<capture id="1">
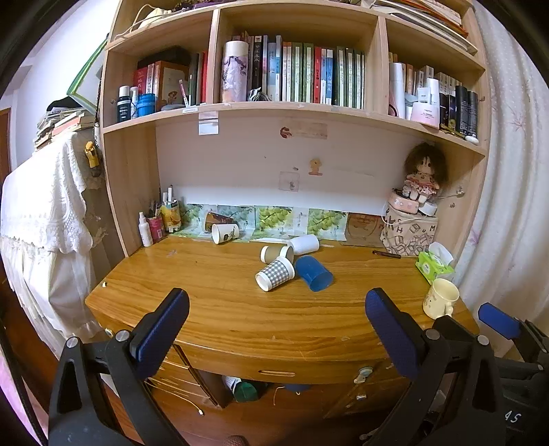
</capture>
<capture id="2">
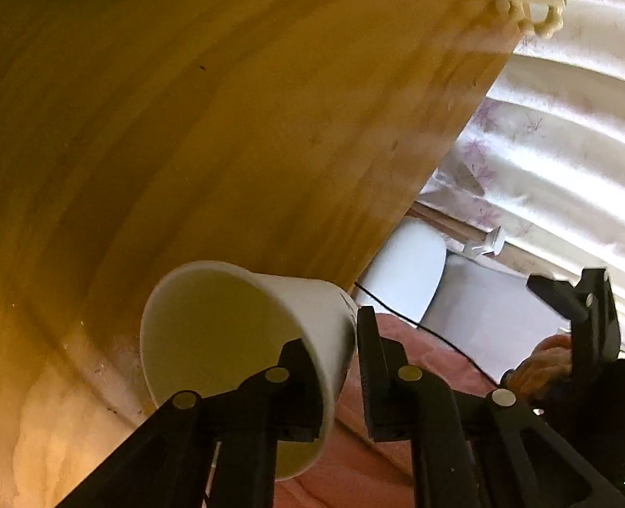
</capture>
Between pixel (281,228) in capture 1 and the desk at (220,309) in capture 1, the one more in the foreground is the desk at (220,309) in capture 1.
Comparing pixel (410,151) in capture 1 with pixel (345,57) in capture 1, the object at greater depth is pixel (410,151) in capture 1.
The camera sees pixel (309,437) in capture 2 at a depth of 0.069 m.
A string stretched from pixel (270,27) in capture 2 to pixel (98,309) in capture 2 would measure 0.143 m.
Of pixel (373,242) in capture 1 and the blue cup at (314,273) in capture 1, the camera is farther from pixel (373,242) in capture 1.
